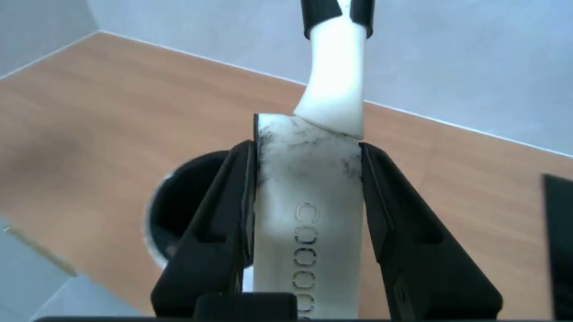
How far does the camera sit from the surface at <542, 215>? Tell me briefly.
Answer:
Estimated at 0.535 meters.
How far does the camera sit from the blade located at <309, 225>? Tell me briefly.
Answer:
Estimated at 0.123 meters.
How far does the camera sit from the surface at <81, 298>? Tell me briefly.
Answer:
Estimated at 1.211 meters.
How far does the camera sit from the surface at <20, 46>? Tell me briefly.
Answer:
Estimated at 0.832 meters.
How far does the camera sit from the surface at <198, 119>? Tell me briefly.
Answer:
Estimated at 0.735 meters.
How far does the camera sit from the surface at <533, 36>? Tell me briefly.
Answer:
Estimated at 0.496 meters.
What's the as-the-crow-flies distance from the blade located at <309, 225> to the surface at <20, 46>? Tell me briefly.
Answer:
Just about 1.094 meters.
